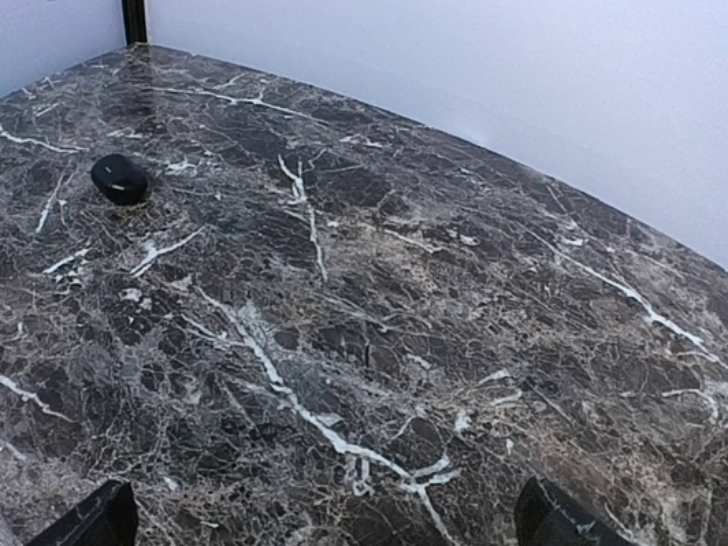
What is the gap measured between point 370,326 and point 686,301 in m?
0.29

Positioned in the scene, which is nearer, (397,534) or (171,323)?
(397,534)

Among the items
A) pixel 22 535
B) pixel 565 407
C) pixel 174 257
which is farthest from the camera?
pixel 174 257

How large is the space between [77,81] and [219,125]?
0.29 m

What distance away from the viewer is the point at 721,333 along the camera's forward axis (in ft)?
1.10

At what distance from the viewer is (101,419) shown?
0.22m

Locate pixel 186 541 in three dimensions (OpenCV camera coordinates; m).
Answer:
(-0.080, 0.126, 0.183)

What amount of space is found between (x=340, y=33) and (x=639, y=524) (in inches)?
22.90

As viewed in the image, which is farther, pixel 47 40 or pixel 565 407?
pixel 47 40

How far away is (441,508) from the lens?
0.703 feet

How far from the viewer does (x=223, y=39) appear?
63.1 cm

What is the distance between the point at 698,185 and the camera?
41.3 cm

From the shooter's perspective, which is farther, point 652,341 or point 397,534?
point 652,341

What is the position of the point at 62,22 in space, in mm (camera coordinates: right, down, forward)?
(-481, -413, 575)

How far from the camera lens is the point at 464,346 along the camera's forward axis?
29.3cm

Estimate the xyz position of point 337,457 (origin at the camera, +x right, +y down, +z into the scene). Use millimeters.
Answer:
(-13, 95, 228)

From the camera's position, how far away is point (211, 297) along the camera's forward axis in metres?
0.29

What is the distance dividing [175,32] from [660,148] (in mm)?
726

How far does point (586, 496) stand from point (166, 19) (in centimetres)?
84.1

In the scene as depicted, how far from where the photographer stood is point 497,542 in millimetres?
203

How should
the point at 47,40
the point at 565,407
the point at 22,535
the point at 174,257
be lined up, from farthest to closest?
1. the point at 47,40
2. the point at 174,257
3. the point at 565,407
4. the point at 22,535

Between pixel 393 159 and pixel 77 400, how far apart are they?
0.35m

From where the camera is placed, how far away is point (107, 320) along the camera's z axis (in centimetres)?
26.7
